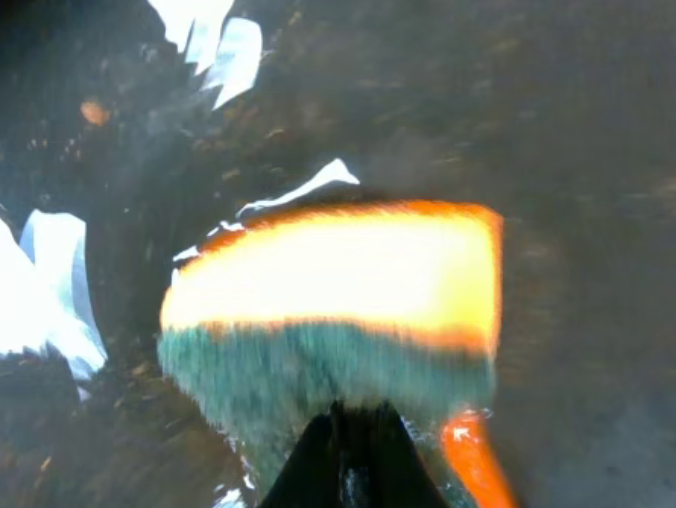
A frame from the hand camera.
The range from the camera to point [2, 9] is 0.084 m.
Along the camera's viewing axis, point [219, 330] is 0.092 m out.
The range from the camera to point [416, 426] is 0.095 m.
